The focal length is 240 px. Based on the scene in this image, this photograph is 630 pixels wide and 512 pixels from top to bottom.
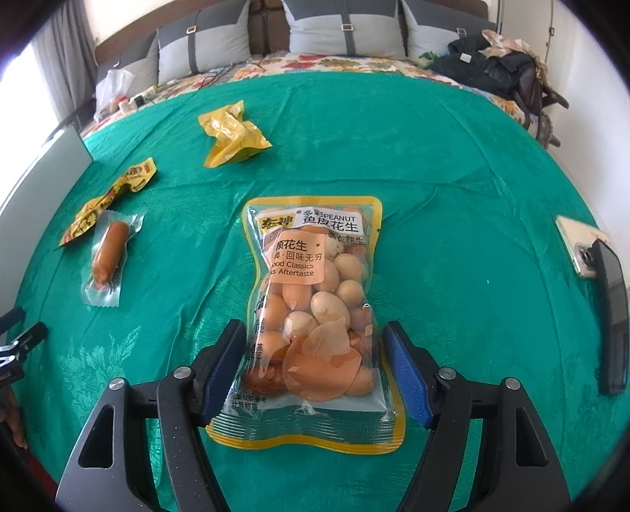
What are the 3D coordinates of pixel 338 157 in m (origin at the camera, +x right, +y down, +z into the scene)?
(0.024, -0.094, 0.207)

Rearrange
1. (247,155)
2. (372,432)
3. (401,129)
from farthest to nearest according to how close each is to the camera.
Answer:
(401,129) > (247,155) > (372,432)

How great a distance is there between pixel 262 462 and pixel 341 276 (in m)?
0.104

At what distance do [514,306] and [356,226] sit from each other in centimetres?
12.3

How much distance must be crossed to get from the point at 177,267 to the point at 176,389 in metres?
0.111

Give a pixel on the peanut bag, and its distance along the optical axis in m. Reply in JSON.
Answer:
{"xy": [313, 299], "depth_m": 0.107}

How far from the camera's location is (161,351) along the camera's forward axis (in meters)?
0.120

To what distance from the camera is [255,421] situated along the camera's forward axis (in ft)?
0.299

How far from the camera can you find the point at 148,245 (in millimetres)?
167

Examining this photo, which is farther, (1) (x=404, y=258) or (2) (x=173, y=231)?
(2) (x=173, y=231)

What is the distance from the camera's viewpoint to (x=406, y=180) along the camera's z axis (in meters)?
0.185

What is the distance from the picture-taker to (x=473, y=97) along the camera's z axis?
347mm

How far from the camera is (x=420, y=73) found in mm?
659

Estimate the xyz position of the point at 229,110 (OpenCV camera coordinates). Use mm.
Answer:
(-112, -204, 270)

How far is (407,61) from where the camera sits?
0.794 m

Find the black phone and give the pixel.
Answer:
[612, 315]

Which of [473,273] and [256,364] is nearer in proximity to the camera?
[256,364]

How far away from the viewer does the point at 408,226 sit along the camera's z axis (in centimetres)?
15.9

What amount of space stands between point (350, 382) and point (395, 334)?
0.028 meters

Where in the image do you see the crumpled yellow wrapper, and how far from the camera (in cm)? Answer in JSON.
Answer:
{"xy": [232, 136], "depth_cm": 20.4}
